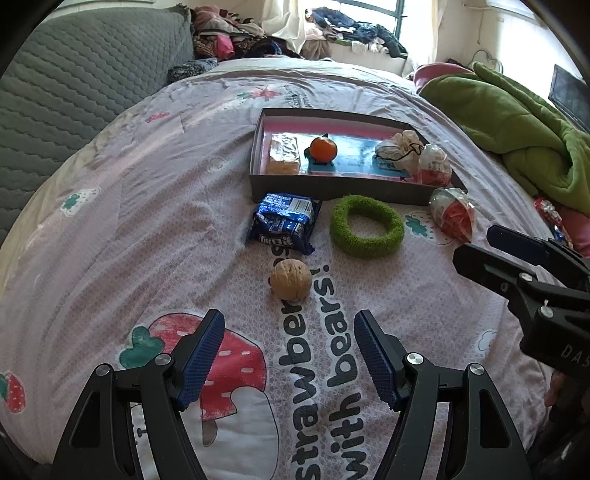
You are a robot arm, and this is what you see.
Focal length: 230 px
Question: xyz of the walnut relative to the camera, in inches, axes x right, y down, z forward.
Answer: 0.0, 0.8, 6.6

Question: Identify the blue snack packet and give its position relative to the camera as x, y, z in inches, using the axes x right, y down, z forward.
Answer: -0.2, -1.0, 7.8

